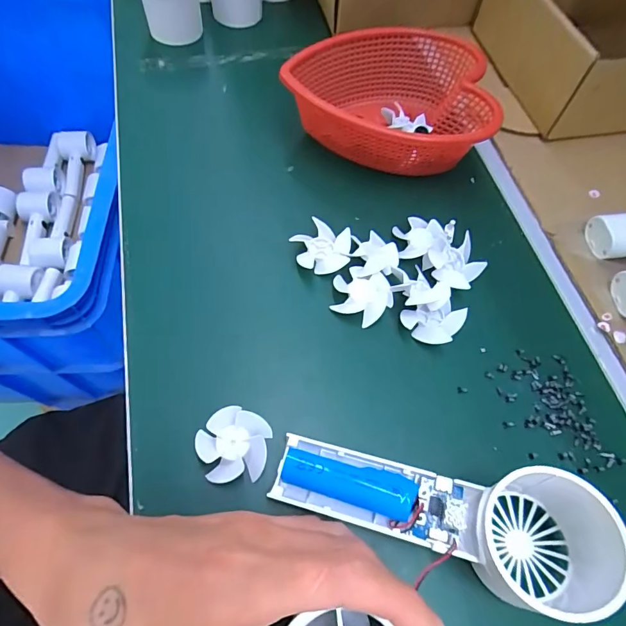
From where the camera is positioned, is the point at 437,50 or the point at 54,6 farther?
the point at 54,6

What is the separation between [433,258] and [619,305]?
134 mm

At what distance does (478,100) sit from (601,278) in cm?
15.9

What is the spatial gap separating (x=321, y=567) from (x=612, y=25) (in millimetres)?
590

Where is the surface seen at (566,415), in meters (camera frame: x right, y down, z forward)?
(0.156, 0.063, 0.256)

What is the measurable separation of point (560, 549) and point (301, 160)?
1.020ft

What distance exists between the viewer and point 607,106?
31.9cm

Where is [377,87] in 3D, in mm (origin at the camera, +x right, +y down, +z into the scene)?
(58, -203, 375)

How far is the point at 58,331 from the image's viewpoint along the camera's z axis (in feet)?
1.307

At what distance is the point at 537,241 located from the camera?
31.6cm

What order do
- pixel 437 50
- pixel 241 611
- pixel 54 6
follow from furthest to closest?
1. pixel 54 6
2. pixel 437 50
3. pixel 241 611

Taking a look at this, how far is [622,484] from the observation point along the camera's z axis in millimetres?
238

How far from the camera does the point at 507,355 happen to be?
0.894 feet

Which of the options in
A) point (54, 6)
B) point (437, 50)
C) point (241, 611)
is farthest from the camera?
point (54, 6)

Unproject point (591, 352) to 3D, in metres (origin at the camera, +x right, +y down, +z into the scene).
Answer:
(0.187, 0.026, 0.279)

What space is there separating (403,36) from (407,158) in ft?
0.364

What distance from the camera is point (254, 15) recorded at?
0.451 meters

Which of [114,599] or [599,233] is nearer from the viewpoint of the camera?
[114,599]

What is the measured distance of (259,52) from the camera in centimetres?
40.7

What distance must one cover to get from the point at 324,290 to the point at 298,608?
7.28 inches

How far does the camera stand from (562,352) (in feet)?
0.905

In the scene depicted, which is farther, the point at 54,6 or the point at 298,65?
the point at 54,6

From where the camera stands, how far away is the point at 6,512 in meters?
0.187
